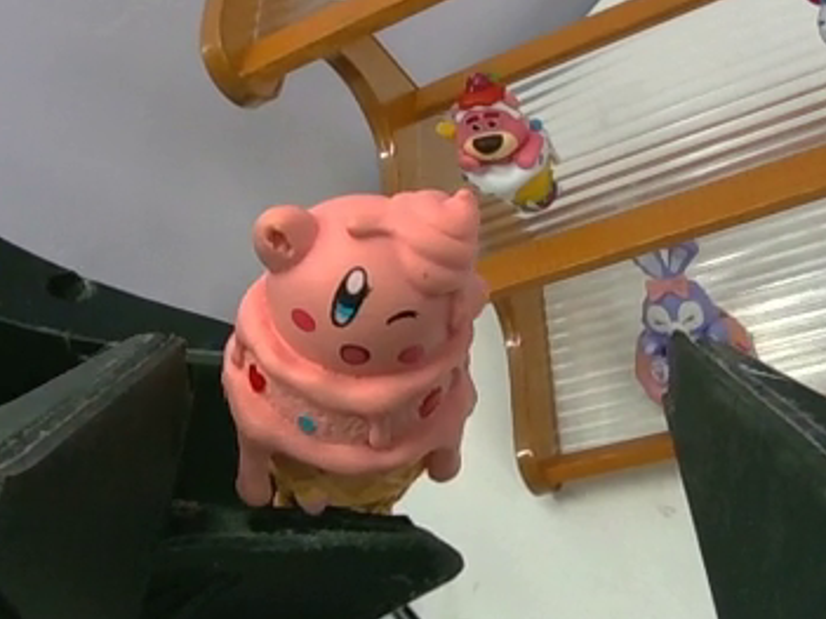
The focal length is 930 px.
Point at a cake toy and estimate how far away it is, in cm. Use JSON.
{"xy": [344, 375], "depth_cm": 12.9}
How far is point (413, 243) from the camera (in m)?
0.125
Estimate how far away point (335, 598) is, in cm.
15.5
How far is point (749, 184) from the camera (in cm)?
37.8
